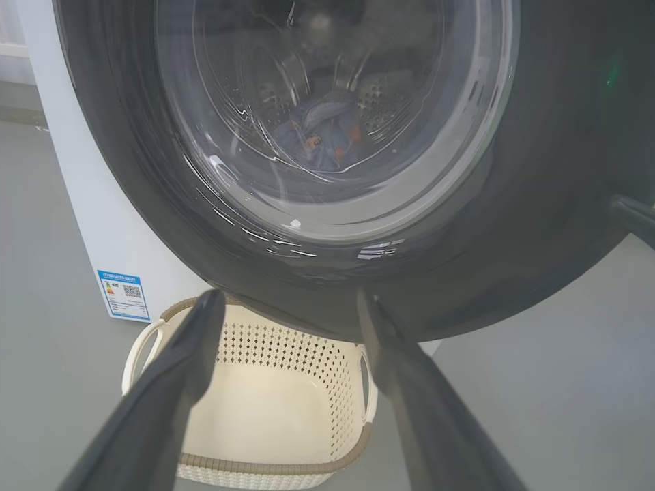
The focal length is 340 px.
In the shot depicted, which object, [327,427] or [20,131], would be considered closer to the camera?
[327,427]

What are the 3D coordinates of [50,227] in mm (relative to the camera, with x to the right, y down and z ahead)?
(-603, -39, 668)

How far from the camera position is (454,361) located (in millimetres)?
656

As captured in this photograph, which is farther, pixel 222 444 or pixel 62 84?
pixel 222 444

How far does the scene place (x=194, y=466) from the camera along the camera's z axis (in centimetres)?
31.9

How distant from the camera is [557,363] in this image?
27.62 inches

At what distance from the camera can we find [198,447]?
0.455m

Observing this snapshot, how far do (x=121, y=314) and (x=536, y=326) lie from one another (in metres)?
0.852

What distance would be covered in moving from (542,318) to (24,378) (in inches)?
40.14

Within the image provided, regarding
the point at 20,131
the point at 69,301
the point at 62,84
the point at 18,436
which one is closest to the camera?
the point at 62,84

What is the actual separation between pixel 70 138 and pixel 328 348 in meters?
0.438

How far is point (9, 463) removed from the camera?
39.1 cm

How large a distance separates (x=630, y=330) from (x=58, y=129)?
3.870 ft

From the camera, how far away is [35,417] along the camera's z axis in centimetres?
43.7

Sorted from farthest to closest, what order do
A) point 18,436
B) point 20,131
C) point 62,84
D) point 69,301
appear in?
point 20,131, point 69,301, point 18,436, point 62,84

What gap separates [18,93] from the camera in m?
0.932

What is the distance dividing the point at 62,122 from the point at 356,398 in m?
0.480

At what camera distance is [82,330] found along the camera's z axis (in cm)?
54.8

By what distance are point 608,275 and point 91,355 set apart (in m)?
1.301

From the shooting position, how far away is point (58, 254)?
0.632 m

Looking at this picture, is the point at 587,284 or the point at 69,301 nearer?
the point at 69,301

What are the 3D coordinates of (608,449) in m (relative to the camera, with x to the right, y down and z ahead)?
(0.465, 0.337, 0.569)

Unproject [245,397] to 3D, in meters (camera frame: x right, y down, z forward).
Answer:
(-0.129, 0.241, 0.524)
